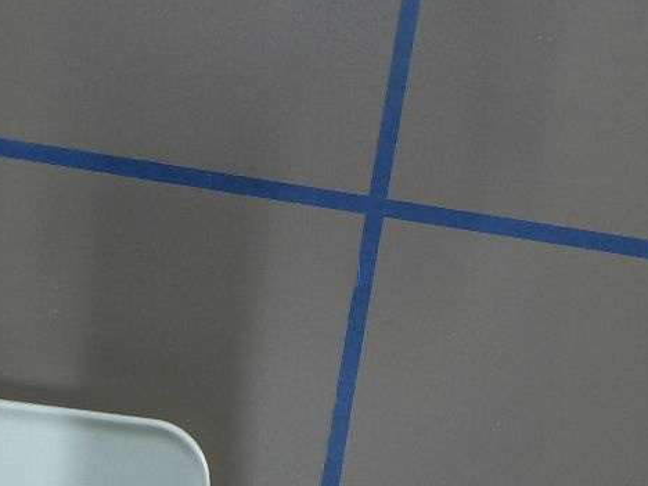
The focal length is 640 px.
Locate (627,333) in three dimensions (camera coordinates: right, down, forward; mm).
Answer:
(169, 50, 356)

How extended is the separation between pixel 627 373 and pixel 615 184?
10.5cm

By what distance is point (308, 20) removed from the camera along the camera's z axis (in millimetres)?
355

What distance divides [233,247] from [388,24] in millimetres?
149

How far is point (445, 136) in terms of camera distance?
355mm

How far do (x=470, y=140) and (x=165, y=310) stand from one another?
0.193 metres

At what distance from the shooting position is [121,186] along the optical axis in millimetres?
352

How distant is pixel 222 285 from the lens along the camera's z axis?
35.3 centimetres

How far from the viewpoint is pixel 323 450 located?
13.87 inches

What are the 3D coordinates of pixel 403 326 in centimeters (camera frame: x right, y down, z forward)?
(4.4, 4.6, 35.4)

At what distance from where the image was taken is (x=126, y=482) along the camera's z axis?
0.347 meters

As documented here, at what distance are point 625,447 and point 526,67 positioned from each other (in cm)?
21.9

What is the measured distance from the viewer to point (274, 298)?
0.353 meters

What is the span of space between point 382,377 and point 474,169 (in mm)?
125

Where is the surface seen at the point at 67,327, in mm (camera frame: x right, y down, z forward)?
(-143, 47, 351)

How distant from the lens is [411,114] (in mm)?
355

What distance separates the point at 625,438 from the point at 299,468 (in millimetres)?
183

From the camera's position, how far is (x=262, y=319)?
0.353 m
